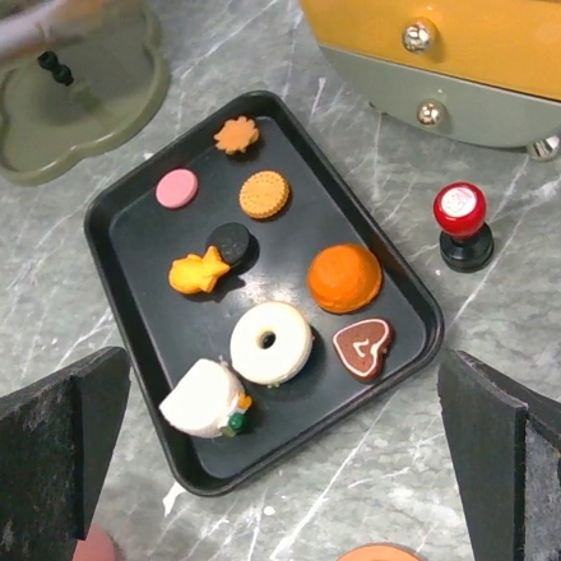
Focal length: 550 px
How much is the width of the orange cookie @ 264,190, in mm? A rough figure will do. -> 49 mm
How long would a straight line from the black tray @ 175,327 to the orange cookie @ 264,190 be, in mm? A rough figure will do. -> 151 mm
